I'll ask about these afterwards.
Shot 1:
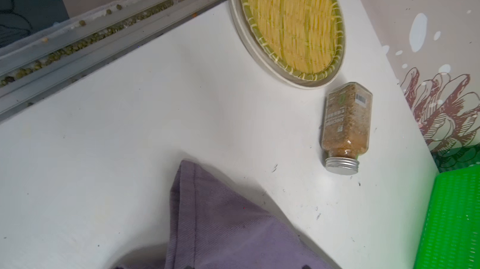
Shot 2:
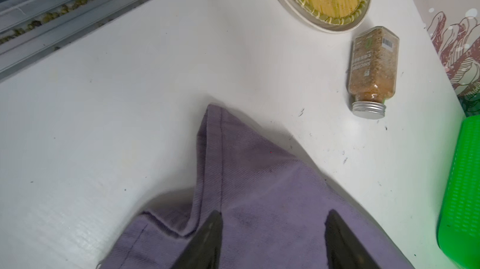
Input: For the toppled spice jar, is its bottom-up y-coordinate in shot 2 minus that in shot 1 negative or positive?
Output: positive
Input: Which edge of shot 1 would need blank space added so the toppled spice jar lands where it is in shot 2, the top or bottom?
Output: bottom
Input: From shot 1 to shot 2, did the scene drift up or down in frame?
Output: up
